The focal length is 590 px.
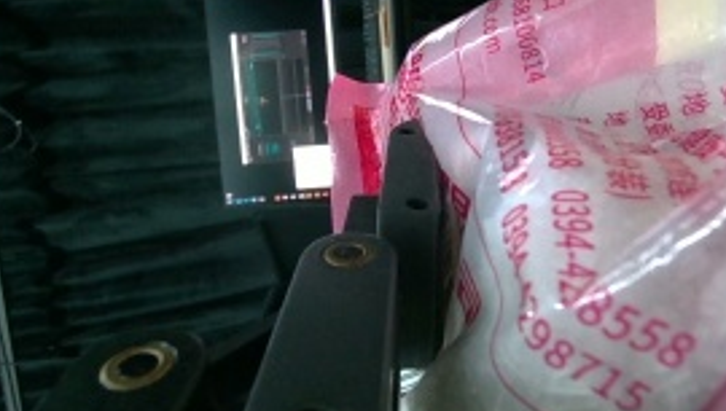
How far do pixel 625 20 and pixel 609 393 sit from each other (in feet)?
0.260

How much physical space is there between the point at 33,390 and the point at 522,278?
3052mm

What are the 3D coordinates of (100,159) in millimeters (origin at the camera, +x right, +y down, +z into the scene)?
(-1028, -188, 2473)

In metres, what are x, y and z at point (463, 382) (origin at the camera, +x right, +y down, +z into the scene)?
(0.013, 0.023, 0.076)

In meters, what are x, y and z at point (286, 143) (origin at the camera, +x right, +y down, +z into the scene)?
(-0.263, -0.222, 2.120)

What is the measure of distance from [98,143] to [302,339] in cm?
261.8

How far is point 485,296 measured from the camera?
77 mm

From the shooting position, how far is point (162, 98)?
7.894 feet

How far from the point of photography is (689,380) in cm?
5.9

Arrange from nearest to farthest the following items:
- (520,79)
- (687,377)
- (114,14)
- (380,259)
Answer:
1. (687,377)
2. (380,259)
3. (520,79)
4. (114,14)

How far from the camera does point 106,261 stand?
8.394 ft

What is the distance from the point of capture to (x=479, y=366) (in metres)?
0.074

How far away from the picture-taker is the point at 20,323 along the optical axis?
262.1 cm

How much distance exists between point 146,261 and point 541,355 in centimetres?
264.8

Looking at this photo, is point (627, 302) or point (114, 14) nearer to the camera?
point (627, 302)

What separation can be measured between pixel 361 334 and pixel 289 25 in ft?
6.867

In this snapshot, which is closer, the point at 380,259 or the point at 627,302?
the point at 627,302

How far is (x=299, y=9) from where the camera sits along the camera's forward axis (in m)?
2.033

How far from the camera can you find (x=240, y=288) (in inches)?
100.52

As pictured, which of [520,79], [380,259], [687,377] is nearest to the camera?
[687,377]

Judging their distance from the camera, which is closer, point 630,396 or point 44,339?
point 630,396

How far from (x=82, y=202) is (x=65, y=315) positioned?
481 mm

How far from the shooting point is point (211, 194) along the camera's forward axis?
2480mm
